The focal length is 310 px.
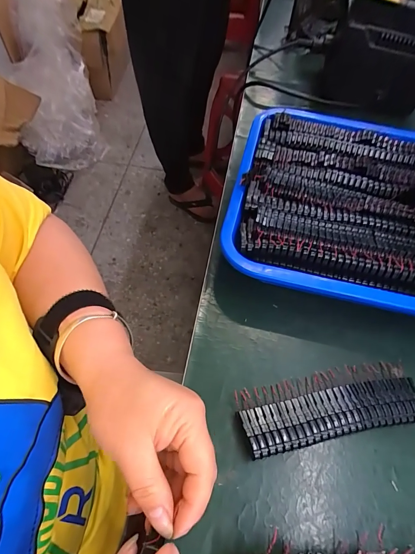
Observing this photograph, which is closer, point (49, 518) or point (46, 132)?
point (49, 518)

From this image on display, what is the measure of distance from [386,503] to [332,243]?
0.711 feet

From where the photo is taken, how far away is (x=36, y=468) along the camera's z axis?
19.8cm

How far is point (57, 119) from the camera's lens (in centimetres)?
168.9

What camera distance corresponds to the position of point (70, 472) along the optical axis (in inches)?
9.77

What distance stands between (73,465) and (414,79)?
63.7 cm

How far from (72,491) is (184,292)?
100.5 cm

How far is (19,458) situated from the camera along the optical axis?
0.188m

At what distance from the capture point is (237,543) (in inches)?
7.67

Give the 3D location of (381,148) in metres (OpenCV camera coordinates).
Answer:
(0.199, -0.139, 0.396)

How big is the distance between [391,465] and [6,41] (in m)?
2.353

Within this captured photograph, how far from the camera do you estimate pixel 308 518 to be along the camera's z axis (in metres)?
0.206

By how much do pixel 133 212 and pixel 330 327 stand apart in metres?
1.376

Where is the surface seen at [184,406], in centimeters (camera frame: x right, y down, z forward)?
(-1.4, 8.0, 18.1)

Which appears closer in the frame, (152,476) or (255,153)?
(152,476)

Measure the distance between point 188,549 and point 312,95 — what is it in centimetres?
59.8

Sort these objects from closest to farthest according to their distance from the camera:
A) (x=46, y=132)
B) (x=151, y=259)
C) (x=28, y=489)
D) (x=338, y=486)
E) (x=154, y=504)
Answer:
1. (x=154, y=504)
2. (x=28, y=489)
3. (x=338, y=486)
4. (x=151, y=259)
5. (x=46, y=132)

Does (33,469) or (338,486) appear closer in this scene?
(33,469)

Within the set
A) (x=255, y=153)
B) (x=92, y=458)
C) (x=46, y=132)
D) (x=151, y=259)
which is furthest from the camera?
(x=46, y=132)

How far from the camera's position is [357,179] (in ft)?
1.178

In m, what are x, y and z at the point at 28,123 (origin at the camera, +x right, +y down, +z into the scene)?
(-0.795, -0.650, 1.541)

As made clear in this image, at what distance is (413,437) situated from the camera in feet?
0.815

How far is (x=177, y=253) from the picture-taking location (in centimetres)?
134.1
